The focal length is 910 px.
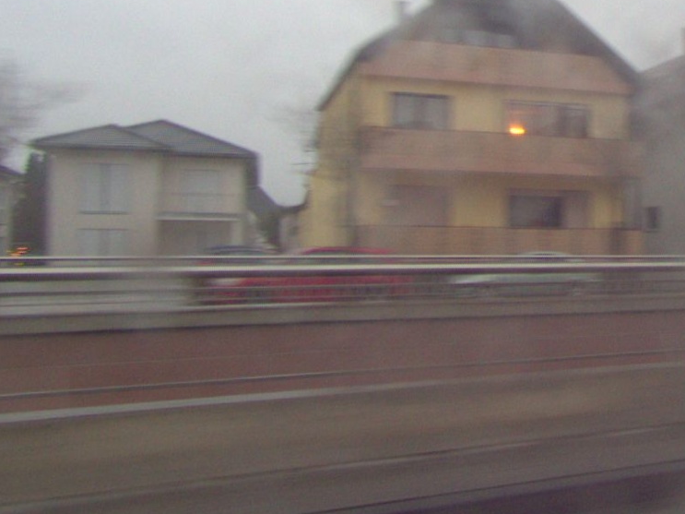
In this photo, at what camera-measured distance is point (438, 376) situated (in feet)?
46.6

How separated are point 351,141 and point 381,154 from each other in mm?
9922

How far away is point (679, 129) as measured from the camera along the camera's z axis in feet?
110

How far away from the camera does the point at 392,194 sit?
93.2 feet

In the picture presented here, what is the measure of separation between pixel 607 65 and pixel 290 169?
15727 mm

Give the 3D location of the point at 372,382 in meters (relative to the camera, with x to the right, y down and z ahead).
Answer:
(0.49, 1.80, 13.97)

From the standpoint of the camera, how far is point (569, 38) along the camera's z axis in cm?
2950

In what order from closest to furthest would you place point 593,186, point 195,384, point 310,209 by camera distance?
point 195,384, point 593,186, point 310,209

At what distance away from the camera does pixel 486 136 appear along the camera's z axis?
27.2 meters

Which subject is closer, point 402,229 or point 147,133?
point 402,229

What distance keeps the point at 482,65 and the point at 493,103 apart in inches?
49.3

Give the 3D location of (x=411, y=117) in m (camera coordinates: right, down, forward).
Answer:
(2.19, -4.21, 28.78)

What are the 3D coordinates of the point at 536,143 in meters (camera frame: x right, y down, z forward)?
(5.92, -3.36, 27.46)

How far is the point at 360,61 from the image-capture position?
27.7m

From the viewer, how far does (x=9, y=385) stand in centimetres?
1261

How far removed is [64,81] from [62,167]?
31.3 m

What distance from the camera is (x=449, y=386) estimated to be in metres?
14.4

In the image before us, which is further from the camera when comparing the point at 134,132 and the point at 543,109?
the point at 134,132

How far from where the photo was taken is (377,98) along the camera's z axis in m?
28.2

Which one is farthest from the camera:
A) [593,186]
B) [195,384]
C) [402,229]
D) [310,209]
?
[310,209]

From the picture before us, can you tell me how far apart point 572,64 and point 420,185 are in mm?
6329

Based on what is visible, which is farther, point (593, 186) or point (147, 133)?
point (147, 133)

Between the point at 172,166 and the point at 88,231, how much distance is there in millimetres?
5063
